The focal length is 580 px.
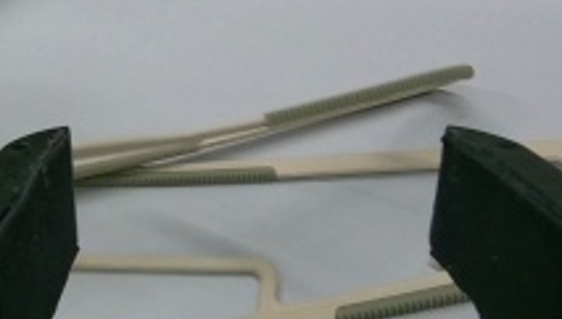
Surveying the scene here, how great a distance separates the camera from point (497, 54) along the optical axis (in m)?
0.32

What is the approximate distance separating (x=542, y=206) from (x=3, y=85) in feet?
1.17

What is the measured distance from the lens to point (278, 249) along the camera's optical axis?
24.4 centimetres

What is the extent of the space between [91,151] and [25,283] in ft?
0.68

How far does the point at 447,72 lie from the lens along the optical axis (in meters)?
0.30

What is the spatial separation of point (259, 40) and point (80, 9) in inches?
6.34

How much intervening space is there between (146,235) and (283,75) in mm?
128

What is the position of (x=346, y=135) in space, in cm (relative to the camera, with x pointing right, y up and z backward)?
(3.1, 1.2, -29.0)

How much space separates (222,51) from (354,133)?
11.3 centimetres

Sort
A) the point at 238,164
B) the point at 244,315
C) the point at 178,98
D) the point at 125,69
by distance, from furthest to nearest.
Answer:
the point at 125,69, the point at 178,98, the point at 238,164, the point at 244,315

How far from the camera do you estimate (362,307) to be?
0.717 ft

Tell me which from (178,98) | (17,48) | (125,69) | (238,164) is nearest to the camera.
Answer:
(238,164)

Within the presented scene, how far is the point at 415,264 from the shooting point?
0.23 metres

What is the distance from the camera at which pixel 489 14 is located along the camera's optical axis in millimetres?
350

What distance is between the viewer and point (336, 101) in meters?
0.29

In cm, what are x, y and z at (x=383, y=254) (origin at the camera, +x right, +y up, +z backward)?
(4.0, -3.7, -23.8)

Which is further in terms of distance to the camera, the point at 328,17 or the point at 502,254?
the point at 328,17

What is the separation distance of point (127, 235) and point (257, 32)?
169 mm

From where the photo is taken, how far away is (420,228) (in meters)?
0.24

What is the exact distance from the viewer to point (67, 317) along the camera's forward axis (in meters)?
0.23

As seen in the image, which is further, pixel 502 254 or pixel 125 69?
pixel 125 69

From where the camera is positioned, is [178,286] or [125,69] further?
[125,69]

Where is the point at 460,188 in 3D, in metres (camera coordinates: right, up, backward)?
(0.031, -0.005, -0.106)
